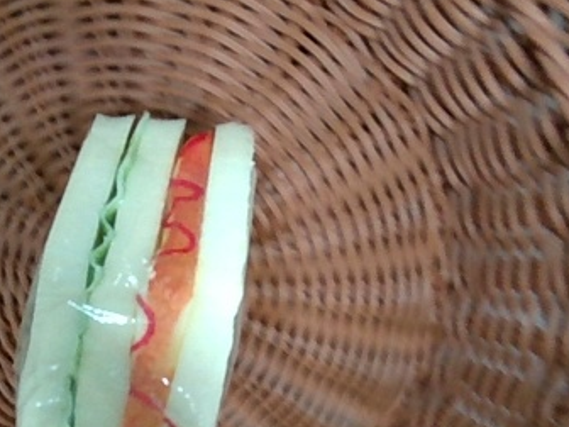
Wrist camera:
When you look at this picture and think about how far things are from the camera, which would you say is nearer, the sandwich at [143, 341] or the basket at [456, 190]? the sandwich
When you look at this picture and think about how far things are from the camera, which would you say is nearer, the point at [105, 156] or the point at [261, 112]? the point at [105, 156]
When you look at this picture and think about how far things are from the camera, which would you say is nearer, the point at [354, 373] or the point at [547, 149]? the point at [547, 149]
What's the distance from my viewpoint to the point at [334, 244]? about 22.1 centimeters
Find the distance between the point at [14, 397] and the camera. about 22.2 centimeters
what's the real distance the point at [547, 149] to the basket at [456, 190] about 3.7 centimeters
What is the depth value of the point at [324, 33]? about 21.1 centimeters
